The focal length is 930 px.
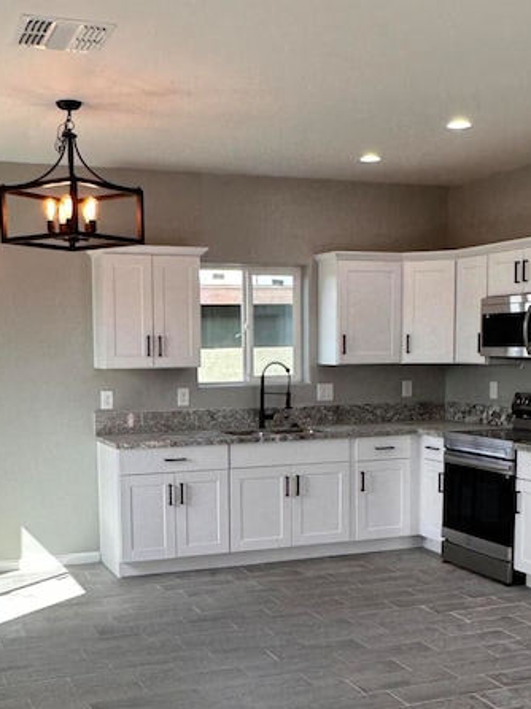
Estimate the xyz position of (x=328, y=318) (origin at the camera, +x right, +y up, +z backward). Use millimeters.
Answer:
(454, 248, -6813)

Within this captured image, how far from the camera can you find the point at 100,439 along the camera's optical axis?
6.18 meters

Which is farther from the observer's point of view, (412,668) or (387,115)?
(387,115)

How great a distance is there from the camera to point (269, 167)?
6.45m

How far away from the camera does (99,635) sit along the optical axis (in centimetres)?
468

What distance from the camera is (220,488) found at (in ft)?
19.5

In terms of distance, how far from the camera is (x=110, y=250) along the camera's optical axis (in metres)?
6.12

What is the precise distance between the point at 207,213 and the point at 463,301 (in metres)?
1.90

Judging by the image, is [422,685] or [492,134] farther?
[492,134]

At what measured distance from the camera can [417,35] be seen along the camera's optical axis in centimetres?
378

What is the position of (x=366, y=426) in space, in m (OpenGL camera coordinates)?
(0.72, -0.53, -6.65)

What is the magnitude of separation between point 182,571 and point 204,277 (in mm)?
2124

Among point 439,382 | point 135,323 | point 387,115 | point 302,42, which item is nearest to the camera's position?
point 302,42

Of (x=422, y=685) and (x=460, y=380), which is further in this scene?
(x=460, y=380)

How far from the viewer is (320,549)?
6367 millimetres

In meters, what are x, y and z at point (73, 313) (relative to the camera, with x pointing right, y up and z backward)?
(-1.29, 0.26, -6.26)

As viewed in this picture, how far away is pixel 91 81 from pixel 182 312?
7.24ft

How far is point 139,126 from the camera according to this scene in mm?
5156

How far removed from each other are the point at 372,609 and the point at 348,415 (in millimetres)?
2169

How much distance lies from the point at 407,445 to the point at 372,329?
89 centimetres

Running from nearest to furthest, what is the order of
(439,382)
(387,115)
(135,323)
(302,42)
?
1. (302,42)
2. (387,115)
3. (135,323)
4. (439,382)

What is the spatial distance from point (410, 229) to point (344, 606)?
3250 millimetres

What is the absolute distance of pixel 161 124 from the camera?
16.8ft
